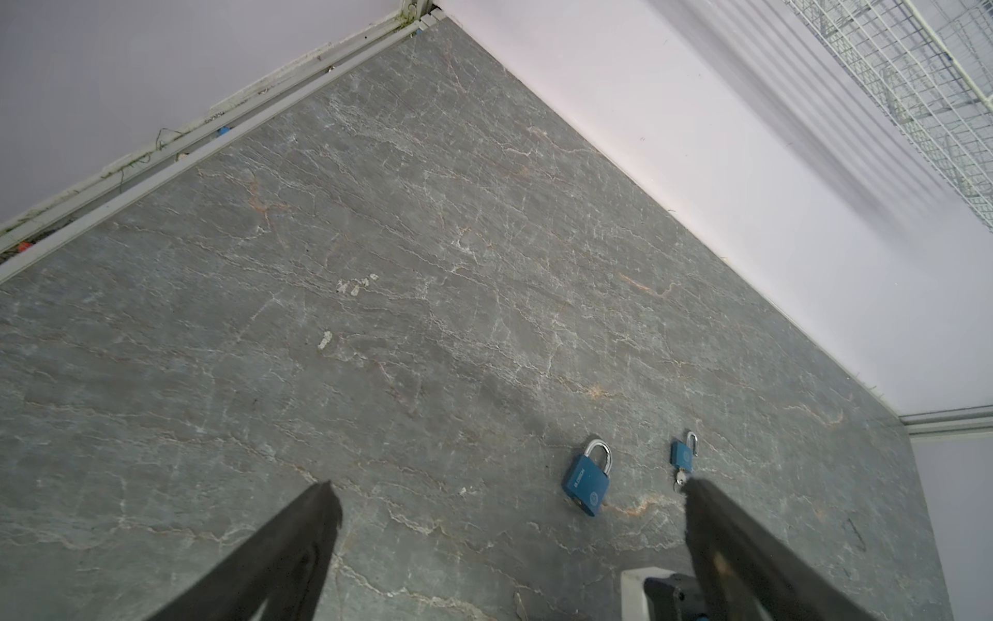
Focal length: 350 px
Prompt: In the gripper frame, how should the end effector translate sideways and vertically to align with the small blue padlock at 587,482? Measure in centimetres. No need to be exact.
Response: It's 8 cm right and 19 cm down in the gripper's frame.

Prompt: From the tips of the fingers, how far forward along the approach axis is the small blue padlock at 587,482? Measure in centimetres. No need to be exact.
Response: 16 cm more.

